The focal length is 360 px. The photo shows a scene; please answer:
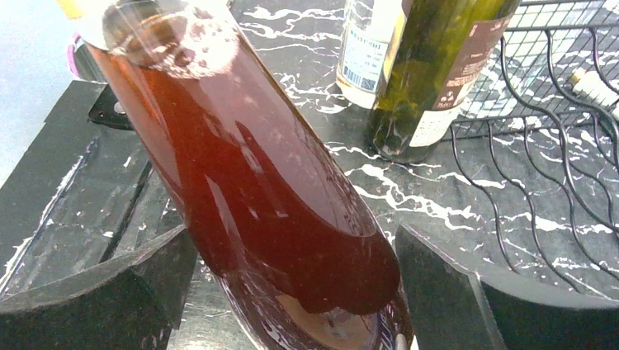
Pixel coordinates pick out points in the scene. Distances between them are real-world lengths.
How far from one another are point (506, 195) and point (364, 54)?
0.19 m

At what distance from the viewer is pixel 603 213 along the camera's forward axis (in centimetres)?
34.3

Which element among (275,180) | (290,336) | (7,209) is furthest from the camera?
(7,209)

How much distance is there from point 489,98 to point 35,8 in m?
0.58

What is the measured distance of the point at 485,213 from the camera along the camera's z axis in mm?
337

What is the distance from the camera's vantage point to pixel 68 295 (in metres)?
0.07

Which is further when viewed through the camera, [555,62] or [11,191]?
[555,62]

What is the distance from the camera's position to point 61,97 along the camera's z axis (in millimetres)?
385

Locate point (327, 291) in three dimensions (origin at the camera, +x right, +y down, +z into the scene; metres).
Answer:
(0.006, 0.039, 0.120)

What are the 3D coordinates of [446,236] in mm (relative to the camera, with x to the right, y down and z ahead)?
(122, 55, 321)

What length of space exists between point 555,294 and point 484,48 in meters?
0.21

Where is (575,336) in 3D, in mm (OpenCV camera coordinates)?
(39, 24, 53)

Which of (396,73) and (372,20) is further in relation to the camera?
(372,20)

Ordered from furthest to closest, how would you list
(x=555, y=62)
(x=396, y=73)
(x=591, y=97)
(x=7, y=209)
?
(x=555, y=62)
(x=591, y=97)
(x=7, y=209)
(x=396, y=73)

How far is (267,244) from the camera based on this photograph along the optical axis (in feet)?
0.35

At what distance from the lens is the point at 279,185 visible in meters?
0.10

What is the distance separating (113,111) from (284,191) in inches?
13.68

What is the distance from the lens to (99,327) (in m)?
0.07

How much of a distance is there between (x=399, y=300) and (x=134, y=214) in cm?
27.0

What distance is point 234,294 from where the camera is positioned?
0.12 m

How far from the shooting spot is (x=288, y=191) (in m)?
0.10

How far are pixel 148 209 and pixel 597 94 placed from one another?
50.0cm

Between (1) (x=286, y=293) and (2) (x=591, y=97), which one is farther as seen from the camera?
(2) (x=591, y=97)
